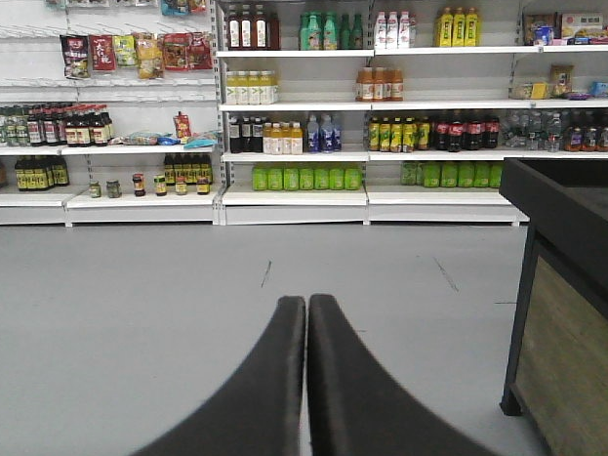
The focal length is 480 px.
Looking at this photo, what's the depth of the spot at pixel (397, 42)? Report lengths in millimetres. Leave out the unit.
2625
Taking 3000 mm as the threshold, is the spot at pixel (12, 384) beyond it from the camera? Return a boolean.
False
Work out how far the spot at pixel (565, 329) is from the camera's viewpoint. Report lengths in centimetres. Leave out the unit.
106.8
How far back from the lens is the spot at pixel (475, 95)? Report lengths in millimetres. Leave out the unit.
2931
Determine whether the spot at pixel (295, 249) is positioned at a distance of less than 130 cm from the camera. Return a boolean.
False
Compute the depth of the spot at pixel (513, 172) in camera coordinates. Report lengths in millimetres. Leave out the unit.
1176
